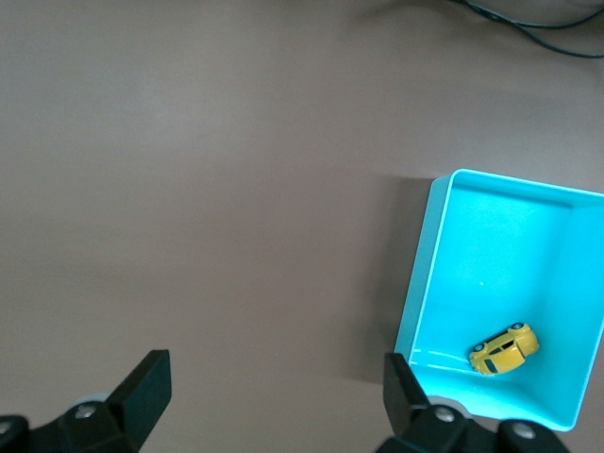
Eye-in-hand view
Prompt: From the tips of the fingers, how far forward along the approach axis is the bin at 425,274?
a. 31.8 centimetres b. 68.2 centimetres
Response: a

Prompt: Must the end effector translate rightward to align with the bin at 425,274?
a. Yes b. No
Response: a

